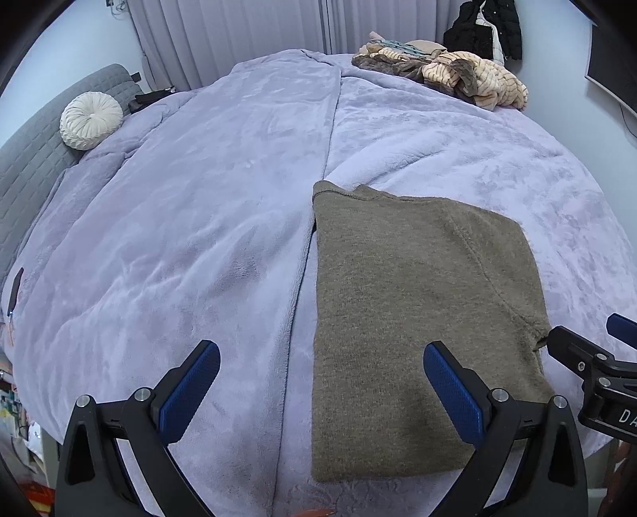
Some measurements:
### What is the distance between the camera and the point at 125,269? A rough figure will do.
272 mm

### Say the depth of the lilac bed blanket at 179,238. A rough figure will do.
290 mm

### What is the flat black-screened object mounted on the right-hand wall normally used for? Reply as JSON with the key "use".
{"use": "watching video"}

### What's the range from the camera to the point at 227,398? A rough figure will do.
181 mm

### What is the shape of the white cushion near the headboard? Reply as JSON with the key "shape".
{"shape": "round"}

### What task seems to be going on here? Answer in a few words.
Folding clothes on a bed

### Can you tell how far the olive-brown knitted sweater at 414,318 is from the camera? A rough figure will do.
174 mm

